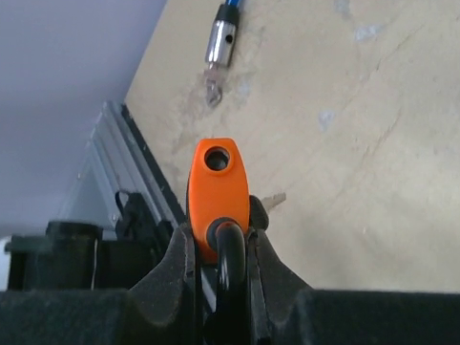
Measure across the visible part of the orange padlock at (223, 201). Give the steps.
Physical size ~ 2.0 cm
Edges: (187, 201), (248, 201)
Apparent size = 248 - 187 = 61 px
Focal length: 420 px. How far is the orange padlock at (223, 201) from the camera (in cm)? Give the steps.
Distance from the camera = focal length * physical size / apparent size = 420 * 2.0 / 61 = 13.8 cm
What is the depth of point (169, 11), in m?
0.552
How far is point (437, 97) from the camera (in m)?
0.257
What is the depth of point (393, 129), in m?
0.276
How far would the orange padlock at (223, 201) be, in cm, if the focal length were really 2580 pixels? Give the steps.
Distance from the camera = focal length * physical size / apparent size = 2580 * 2.0 / 61 = 84.6 cm
